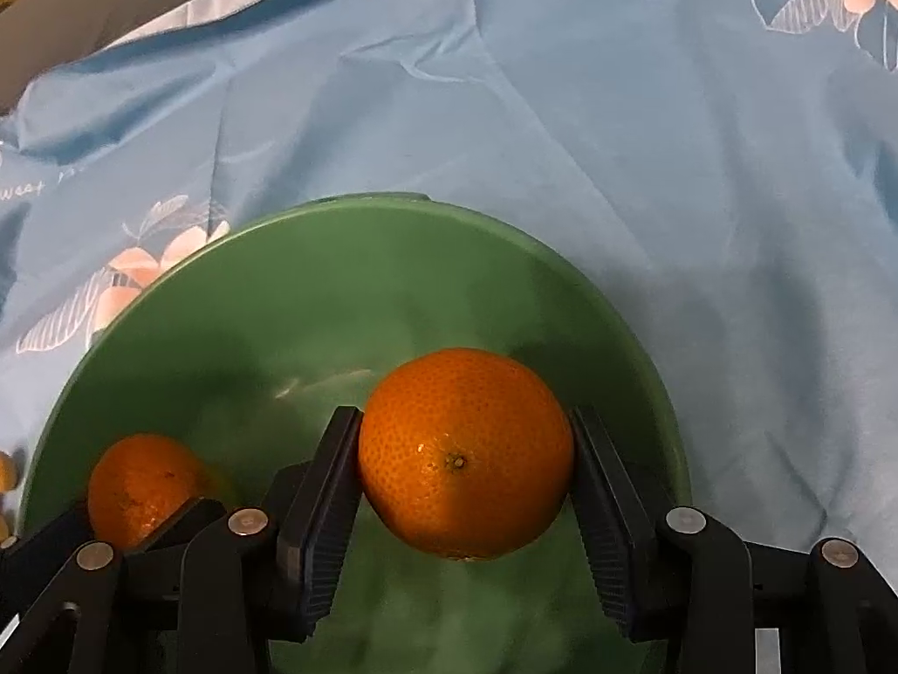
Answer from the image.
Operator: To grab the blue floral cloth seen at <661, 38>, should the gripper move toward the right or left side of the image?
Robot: right
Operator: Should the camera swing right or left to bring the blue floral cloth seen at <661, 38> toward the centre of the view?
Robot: right
